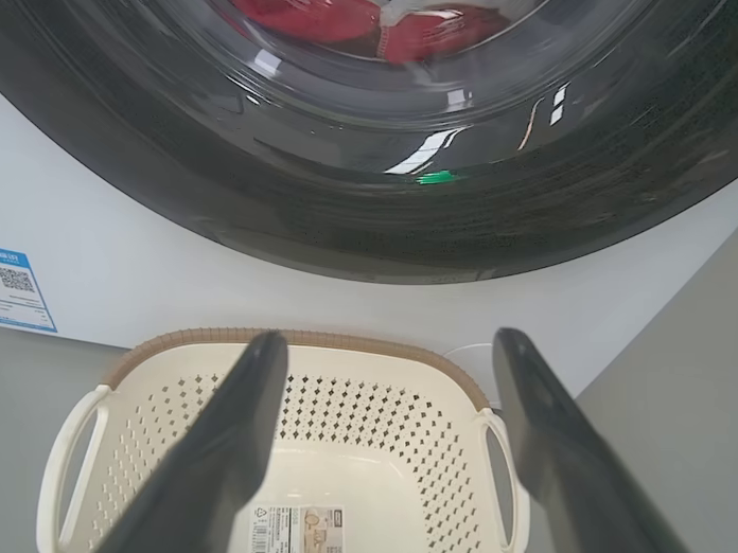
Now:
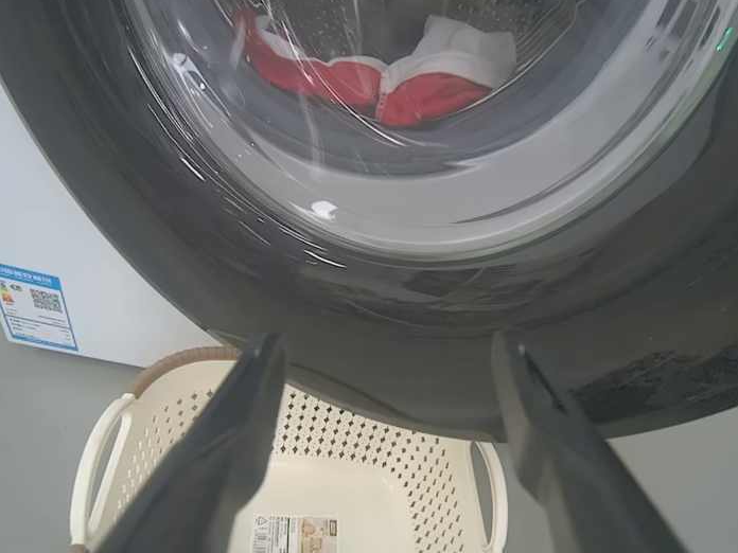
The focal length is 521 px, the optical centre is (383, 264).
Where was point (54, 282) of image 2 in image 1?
[22, 259]
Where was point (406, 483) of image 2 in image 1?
[416, 469]
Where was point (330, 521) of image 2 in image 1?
[334, 511]
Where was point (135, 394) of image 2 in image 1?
[111, 385]
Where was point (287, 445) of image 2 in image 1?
[287, 430]
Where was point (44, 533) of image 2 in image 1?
[24, 531]
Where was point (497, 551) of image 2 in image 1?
out of view
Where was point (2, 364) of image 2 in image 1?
out of view
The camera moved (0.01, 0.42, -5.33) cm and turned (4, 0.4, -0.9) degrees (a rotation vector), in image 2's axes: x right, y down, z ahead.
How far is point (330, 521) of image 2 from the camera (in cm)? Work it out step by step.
Match in image 1: (334, 511)
Lens distortion: small
Corrected for the turn = (334, 511) rotated by (-4, -0.4, 0.9) degrees = (324, 556)
Parallax in y = 556 − 521 = 35 px
Pixels from centre = 556 − 264 = 292 px
Depth = (focal length × move down − pixels from centre × move ahead) / parallax = (521 × 0.42 − 292 × (-5.33)) / 35 = (218.82 − (-1556.36)) / 35 = 1775.18 / 35 = 50.7 cm
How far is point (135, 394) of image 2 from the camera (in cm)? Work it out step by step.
Match in image 1: (111, 385)
Lens distortion: small
Corrected for the turn = (111, 385) rotated by (-4, -0.4, 0.9) degrees = (99, 420)
Parallax in x = 99 − 135 = -36 px
Pixels from centre = 99 − 383 = -284 px
Depth = (focal length × move right − pixels from centre × move ahead) / parallax = (521 × 0.01 − (-284) × (-5.33)) / (-36) = (5.21 − 1513.72) / (-36) = -1508.51 / (-36) = 41.9 cm
